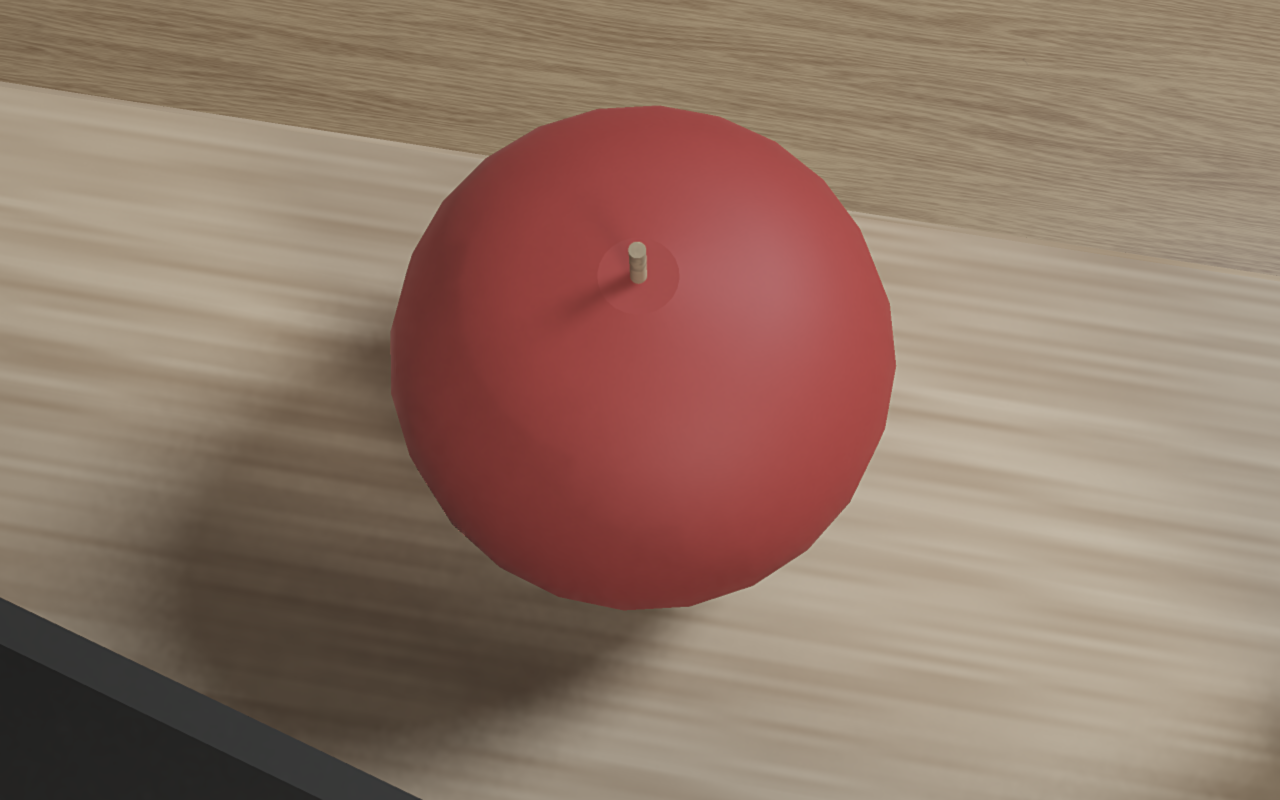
(1) Which lies at a shorter distance from the camera: the spot at pixel <473, 33> or the spot at pixel <1113, 453>?
Solution: the spot at pixel <1113, 453>
(2) Estimate the camera's range to the spot at pixel <444, 263>. Answer in mm.
Solution: 266 mm
(3) Depth to the spot at pixel <772, 618>, please. Answer in mm.
Solution: 316 mm
